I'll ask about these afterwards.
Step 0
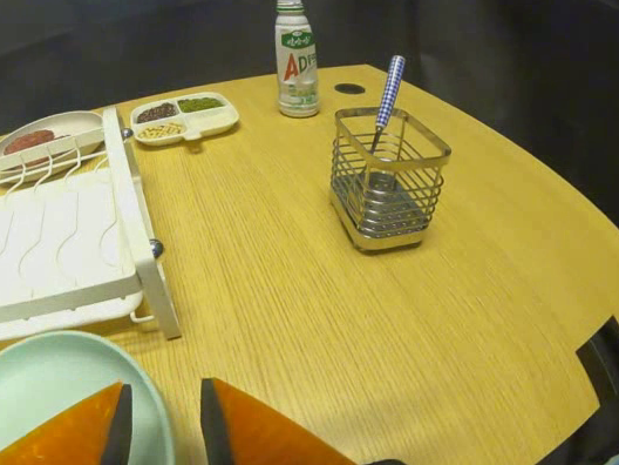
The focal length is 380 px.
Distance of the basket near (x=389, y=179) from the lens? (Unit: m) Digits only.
0.295

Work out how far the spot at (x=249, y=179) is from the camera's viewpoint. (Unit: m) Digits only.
0.408

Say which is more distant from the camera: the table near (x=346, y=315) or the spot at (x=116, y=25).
spot at (x=116, y=25)

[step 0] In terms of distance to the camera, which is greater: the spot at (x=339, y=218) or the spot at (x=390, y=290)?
spot at (x=339, y=218)

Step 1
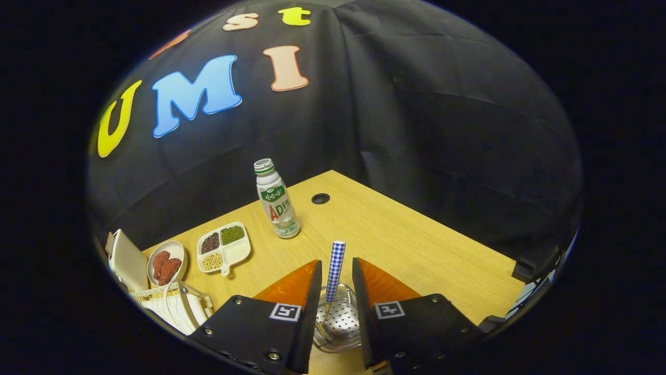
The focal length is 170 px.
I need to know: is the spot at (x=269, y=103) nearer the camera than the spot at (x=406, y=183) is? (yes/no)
yes

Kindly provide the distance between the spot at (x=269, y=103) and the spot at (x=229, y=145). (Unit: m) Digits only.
0.241

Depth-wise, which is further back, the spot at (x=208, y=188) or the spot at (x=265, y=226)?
spot at (x=208, y=188)

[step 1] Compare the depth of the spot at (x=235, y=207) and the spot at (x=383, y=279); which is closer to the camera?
spot at (x=383, y=279)

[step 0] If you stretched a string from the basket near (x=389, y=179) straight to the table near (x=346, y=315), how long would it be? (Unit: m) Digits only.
0.121

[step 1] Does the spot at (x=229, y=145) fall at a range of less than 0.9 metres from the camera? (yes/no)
yes

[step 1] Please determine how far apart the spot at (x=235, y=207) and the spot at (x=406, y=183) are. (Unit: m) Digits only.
0.747

